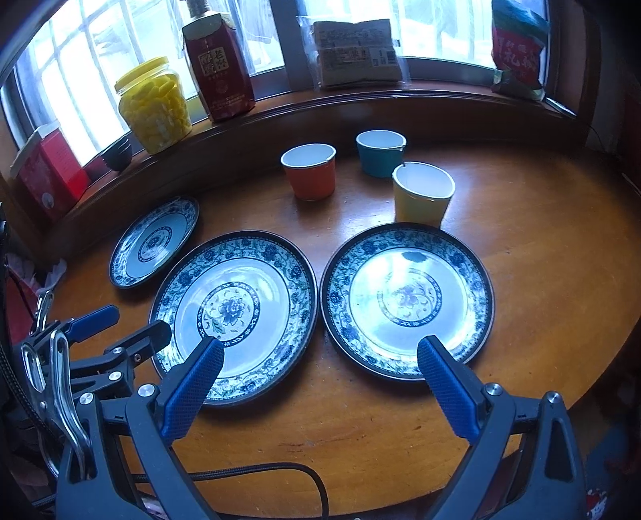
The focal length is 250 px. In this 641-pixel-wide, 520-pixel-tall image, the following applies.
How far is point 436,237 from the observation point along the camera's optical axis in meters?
0.21

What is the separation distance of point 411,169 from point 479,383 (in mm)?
221

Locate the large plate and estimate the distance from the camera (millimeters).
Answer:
(234,316), 202 millimeters

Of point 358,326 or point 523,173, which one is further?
point 523,173

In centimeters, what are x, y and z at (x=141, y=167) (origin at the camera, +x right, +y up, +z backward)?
(-29.5, 16.6, -30.0)

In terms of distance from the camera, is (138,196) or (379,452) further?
(138,196)

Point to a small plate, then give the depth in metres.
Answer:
(407,299), 0.190 metres

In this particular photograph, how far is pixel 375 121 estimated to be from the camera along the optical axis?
12.80 inches

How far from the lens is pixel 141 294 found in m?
0.24

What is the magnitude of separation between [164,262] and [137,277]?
0.06 m

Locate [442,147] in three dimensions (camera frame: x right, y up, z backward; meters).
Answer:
(0.202, 0.202, -0.342)

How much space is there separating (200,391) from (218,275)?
16.2 centimetres

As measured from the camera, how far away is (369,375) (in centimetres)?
17.3

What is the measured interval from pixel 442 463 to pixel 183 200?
1.408ft

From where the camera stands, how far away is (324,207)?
0.29m

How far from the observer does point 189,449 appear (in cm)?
14.7

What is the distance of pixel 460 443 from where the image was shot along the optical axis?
128 millimetres

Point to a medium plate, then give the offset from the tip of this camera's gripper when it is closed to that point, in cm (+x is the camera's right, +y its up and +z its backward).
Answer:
(154, 242), offset (-23.3, 7.2, -15.6)

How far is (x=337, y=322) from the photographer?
0.600 ft
